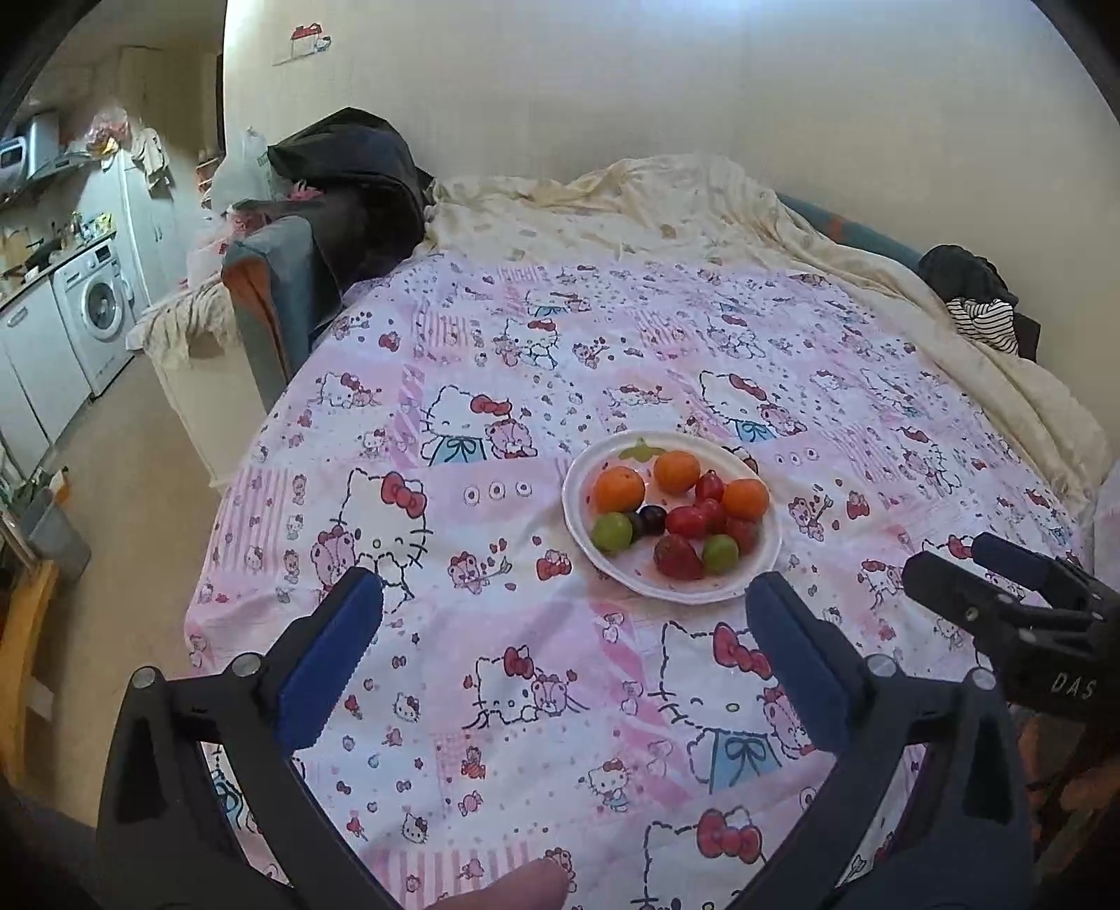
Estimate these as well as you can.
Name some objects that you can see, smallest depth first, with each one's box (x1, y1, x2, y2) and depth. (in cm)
green lime: [701, 534, 739, 575]; 32.5 cm
white plate: [562, 430, 781, 606]; 33.5 cm
green lime: [590, 512, 634, 554]; 33.6 cm
orange fruit: [722, 478, 769, 522]; 35.4 cm
orange fruit: [592, 465, 645, 512]; 36.2 cm
orange fruit: [653, 450, 701, 495]; 39.1 cm
cream blanket: [417, 154, 1112, 521]; 128.0 cm

